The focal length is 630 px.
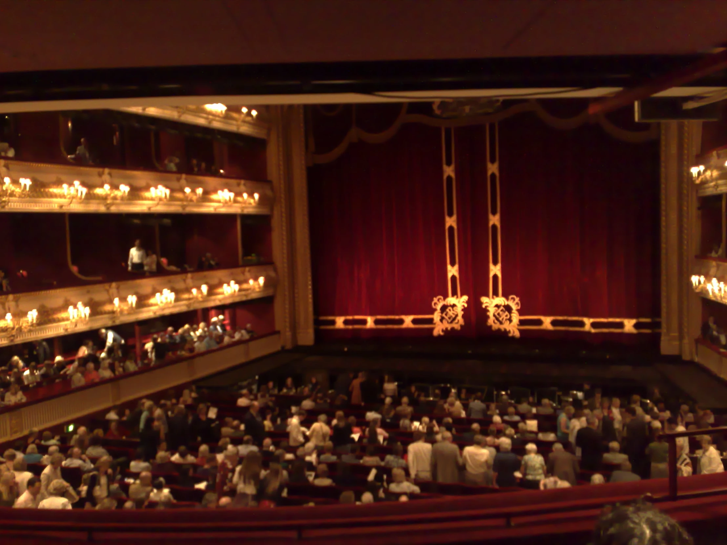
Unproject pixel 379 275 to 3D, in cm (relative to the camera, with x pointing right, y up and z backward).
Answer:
(42, -7, -1694)

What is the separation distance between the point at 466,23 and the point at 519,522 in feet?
5.59

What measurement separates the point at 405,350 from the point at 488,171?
509cm

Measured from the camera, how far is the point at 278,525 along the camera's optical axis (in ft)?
7.38

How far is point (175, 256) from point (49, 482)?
1108 centimetres

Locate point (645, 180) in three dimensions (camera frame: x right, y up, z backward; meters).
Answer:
(6.59, 2.15, -14.70)

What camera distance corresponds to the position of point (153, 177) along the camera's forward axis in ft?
43.5

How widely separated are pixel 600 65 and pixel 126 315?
1187 cm

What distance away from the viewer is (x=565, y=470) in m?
5.80

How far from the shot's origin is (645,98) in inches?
97.5

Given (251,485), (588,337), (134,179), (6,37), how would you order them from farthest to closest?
(588,337), (134,179), (251,485), (6,37)

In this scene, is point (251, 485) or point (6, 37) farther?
point (251, 485)

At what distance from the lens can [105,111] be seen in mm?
11367

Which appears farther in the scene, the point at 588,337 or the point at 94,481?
the point at 588,337

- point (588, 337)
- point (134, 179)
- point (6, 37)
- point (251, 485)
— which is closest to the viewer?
point (6, 37)

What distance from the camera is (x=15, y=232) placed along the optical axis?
12.2 m

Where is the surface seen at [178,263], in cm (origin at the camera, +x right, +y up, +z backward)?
(-489, 23, -1667)

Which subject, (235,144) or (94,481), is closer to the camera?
(94,481)

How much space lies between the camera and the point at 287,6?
71.7 inches

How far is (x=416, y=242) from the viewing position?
16.8 meters

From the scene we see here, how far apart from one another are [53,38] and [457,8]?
129cm

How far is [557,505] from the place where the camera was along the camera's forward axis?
7.29 ft

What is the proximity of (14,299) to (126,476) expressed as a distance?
4.86 m
